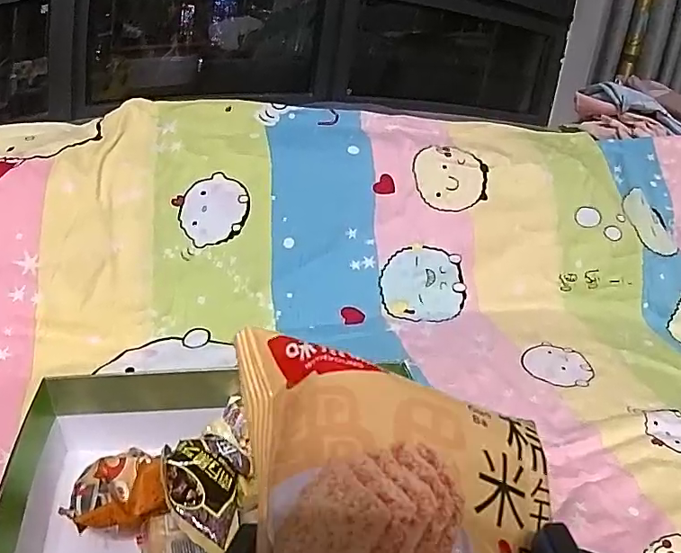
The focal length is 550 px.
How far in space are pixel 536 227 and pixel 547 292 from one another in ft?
0.27

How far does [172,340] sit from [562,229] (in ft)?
1.57

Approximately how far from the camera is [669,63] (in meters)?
1.21

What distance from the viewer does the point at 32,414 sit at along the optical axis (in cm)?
32.0

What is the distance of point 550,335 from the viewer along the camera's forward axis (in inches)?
23.01

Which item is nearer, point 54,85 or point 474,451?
point 474,451

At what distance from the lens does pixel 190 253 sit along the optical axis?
1.784 ft

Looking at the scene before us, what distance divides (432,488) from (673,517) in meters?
0.37

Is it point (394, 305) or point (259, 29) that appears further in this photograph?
point (259, 29)

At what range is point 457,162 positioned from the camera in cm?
66.4

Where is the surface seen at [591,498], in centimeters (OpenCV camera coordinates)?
(19.1, 16.4, 36.3)

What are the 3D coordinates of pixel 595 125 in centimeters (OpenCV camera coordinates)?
(41.3, -27.4, 84.1)

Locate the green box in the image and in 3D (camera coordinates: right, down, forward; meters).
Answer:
(21,459), at (-0.203, 0.100, 0.289)

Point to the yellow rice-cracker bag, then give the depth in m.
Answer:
(398, 512), 0.091 m

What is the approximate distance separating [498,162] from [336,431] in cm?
63.6

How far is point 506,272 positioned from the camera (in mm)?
644

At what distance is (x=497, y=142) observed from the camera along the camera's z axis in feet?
2.29

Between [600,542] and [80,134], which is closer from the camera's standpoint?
[600,542]

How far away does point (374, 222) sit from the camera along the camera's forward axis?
2.023ft
